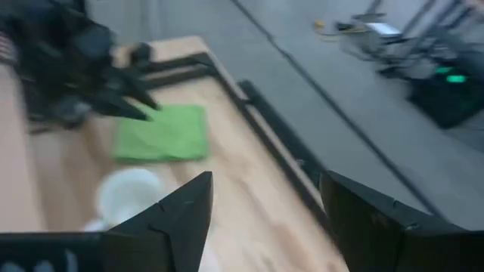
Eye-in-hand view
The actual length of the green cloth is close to 19 centimetres.
